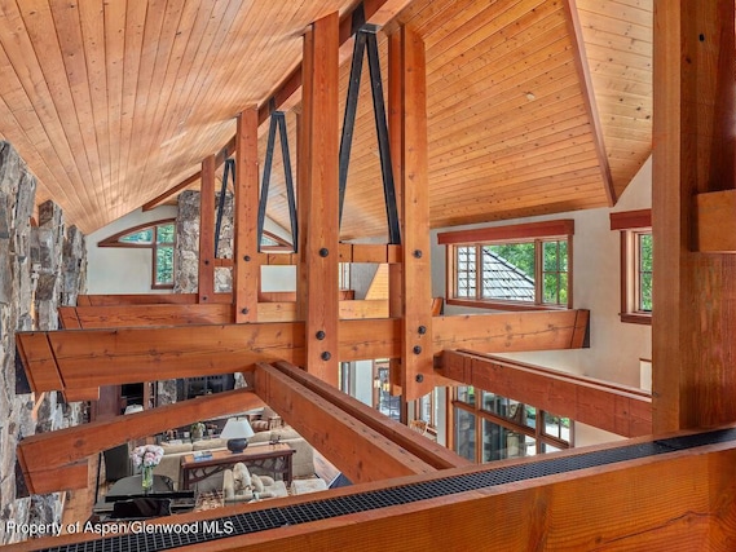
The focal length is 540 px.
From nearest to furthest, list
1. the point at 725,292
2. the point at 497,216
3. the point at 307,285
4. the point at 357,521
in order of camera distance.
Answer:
the point at 357,521
the point at 725,292
the point at 307,285
the point at 497,216

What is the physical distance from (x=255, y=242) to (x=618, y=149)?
136 inches

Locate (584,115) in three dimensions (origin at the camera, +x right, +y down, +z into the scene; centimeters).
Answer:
(178, -132, 444)

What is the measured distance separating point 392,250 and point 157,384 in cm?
1028

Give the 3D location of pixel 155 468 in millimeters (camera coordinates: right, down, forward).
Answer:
(-3569, 3242, 9066)

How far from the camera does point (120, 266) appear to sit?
487 inches

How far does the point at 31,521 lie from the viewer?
4395 millimetres

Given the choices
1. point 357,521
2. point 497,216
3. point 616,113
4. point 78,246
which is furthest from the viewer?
point 78,246

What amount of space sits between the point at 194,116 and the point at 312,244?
1947 millimetres

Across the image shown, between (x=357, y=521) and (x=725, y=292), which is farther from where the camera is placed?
(x=725, y=292)

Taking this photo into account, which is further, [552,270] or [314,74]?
[552,270]

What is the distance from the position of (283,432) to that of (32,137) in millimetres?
8481

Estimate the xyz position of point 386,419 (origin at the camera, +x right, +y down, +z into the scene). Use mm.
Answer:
(63, 501, 1882)

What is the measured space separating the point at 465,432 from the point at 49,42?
280 inches

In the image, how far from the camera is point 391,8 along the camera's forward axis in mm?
3262

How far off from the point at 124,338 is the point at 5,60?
146cm

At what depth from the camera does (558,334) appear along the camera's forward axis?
4674 mm

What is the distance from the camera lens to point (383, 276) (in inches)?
425

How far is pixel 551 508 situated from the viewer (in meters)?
0.97

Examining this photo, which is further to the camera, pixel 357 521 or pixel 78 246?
pixel 78 246

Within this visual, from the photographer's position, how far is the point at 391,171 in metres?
3.57

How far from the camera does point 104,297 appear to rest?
7.21m

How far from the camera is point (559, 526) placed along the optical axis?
98 centimetres
